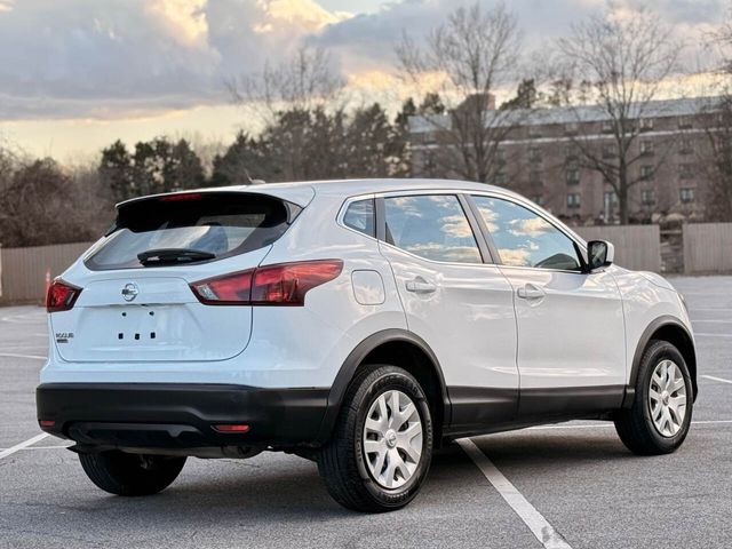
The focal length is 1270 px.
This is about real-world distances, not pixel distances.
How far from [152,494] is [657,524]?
10.3ft

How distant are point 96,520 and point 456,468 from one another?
2511mm

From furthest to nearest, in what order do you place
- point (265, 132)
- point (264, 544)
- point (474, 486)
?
1. point (265, 132)
2. point (474, 486)
3. point (264, 544)

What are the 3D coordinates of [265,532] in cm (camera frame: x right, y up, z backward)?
(-50, -129, -637)

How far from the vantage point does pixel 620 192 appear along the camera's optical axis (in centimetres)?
7081

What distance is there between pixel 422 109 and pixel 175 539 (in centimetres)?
5984

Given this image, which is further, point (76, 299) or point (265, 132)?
point (265, 132)

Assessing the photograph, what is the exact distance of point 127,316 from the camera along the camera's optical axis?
6613 millimetres

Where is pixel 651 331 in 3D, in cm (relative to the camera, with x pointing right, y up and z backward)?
(195, -39, -870)

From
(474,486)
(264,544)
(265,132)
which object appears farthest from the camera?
(265,132)

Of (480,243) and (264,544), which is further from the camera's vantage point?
(480,243)

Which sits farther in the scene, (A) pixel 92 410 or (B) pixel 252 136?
(B) pixel 252 136

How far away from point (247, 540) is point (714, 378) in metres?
8.81

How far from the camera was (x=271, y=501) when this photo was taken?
730 cm

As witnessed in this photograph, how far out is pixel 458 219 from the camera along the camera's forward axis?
7.59 metres

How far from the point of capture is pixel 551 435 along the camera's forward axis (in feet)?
32.4

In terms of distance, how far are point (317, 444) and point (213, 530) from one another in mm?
697

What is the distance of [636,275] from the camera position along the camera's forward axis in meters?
8.77

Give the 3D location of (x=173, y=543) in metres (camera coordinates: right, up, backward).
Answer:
(-0.93, -1.31, -6.16)

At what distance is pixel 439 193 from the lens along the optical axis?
24.9 ft

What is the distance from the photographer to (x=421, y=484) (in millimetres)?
6883

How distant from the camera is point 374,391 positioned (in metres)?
6.60

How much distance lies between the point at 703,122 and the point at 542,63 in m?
10.7
